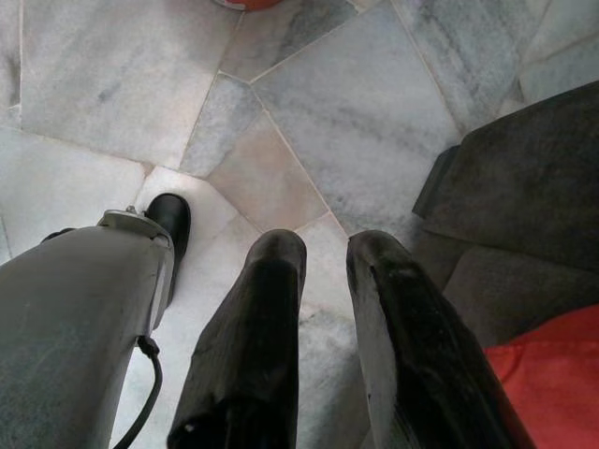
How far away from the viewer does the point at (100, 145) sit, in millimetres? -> Estimated at 591 mm.
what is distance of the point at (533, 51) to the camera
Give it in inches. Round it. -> About 28 in from the camera.
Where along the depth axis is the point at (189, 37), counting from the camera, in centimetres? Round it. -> Somewhere near 59 cm.
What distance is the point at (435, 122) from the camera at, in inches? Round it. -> Somewhere near 27 in.
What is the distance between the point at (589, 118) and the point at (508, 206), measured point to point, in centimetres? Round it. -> 12 cm or so.
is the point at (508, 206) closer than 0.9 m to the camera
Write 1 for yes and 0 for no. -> 1
